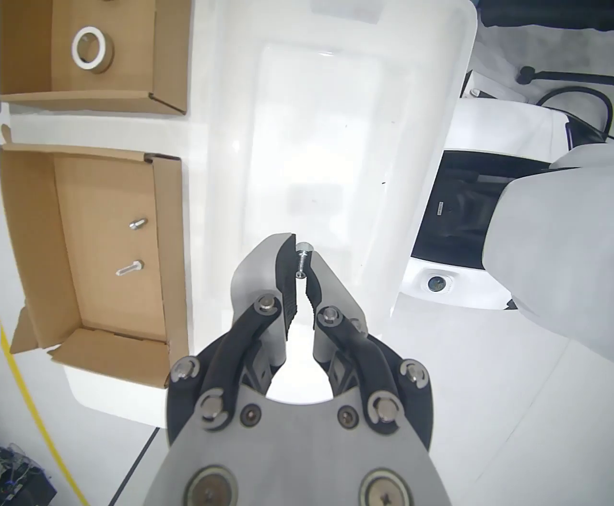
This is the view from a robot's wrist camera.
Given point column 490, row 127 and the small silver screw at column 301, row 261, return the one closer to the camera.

The small silver screw at column 301, row 261.

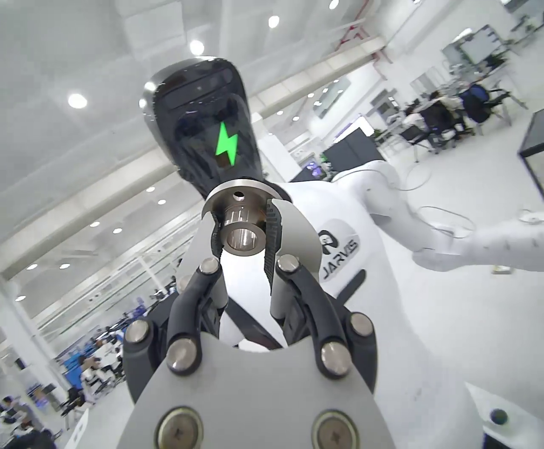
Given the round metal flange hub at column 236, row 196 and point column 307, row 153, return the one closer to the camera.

The round metal flange hub at column 236, row 196.

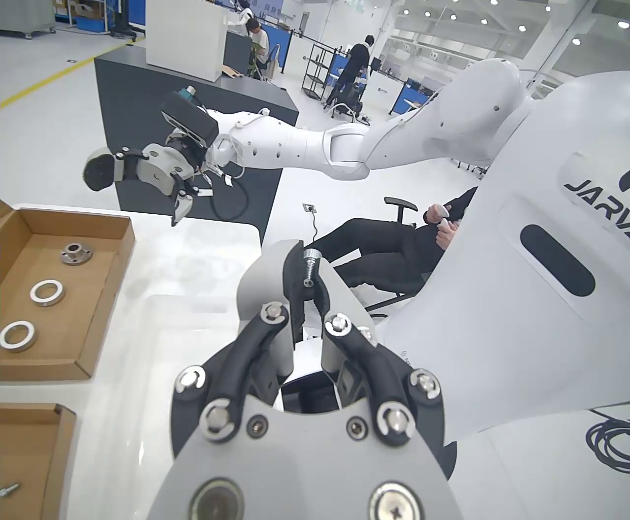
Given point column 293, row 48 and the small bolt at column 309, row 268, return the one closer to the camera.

The small bolt at column 309, row 268.

